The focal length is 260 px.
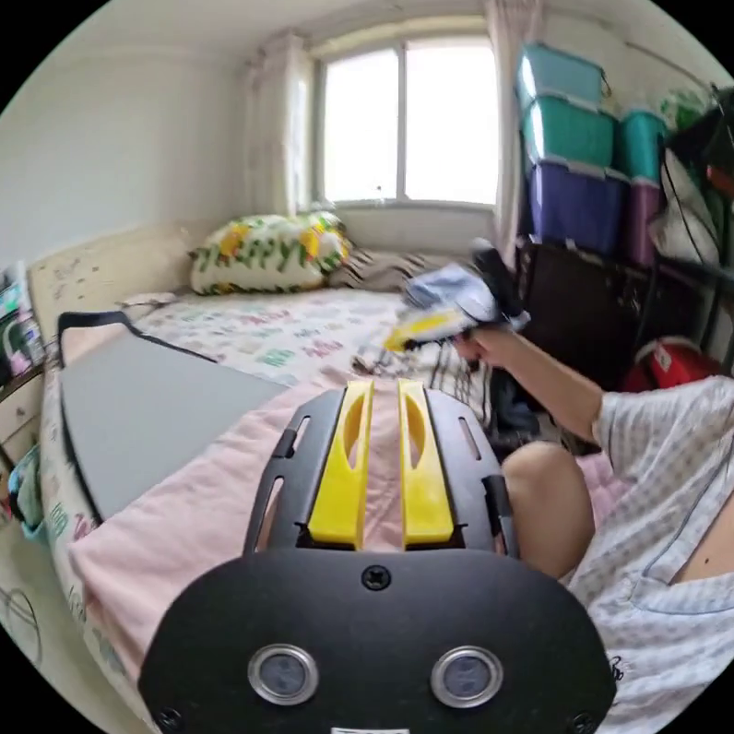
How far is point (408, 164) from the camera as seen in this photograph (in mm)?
1496

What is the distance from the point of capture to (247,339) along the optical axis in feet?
2.678

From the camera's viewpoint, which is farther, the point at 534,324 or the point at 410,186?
the point at 410,186

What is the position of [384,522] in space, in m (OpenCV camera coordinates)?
(0.016, 0.166, 0.246)

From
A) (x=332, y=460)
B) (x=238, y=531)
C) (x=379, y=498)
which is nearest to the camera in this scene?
(x=332, y=460)

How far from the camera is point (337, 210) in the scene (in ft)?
5.595

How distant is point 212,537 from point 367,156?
2248mm

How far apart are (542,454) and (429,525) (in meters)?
0.422

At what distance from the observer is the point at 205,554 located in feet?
0.593

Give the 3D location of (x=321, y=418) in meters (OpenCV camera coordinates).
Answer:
(-0.018, 0.020, 0.097)

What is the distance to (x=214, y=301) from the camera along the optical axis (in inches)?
55.23

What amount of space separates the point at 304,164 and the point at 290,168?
17.6cm

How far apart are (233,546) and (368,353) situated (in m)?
0.514

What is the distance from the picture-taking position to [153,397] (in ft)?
1.603

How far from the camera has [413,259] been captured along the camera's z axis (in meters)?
1.403

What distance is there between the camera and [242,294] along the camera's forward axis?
58.52 inches

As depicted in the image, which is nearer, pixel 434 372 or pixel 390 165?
pixel 434 372

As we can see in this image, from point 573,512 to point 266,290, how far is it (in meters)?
1.710

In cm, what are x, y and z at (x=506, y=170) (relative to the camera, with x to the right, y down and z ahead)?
(70.4, -103.2, 98.6)

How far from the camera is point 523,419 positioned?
0.748 m

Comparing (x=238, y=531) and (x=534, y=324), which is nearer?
(x=238, y=531)

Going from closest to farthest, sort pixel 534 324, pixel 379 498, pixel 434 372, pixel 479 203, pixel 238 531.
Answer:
pixel 238 531
pixel 379 498
pixel 434 372
pixel 534 324
pixel 479 203

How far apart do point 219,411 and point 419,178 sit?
188.1 cm
